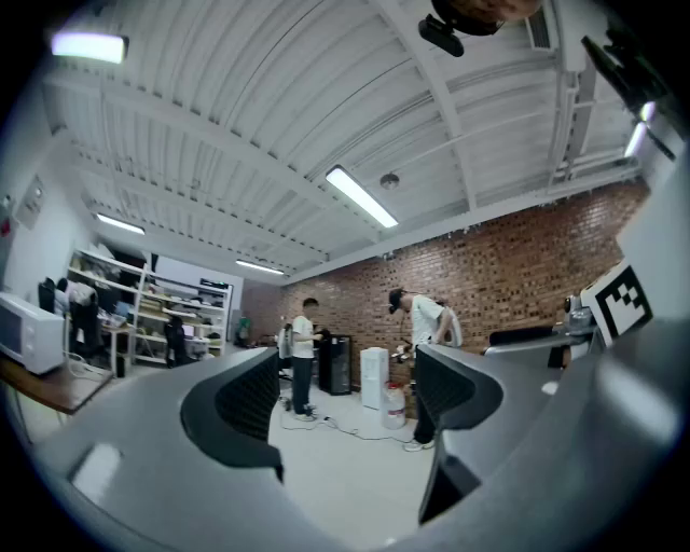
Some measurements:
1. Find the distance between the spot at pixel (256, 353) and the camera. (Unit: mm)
Approximately 63 millimeters.
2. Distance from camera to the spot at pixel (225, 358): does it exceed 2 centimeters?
Yes.
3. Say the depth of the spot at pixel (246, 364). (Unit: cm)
Approximately 5.2 centimeters.
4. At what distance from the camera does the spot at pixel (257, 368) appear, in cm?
Approximately 5.4 centimeters.
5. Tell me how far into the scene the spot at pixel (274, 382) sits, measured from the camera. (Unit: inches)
Approximately 2.5 inches.
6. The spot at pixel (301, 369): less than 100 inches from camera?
Yes.
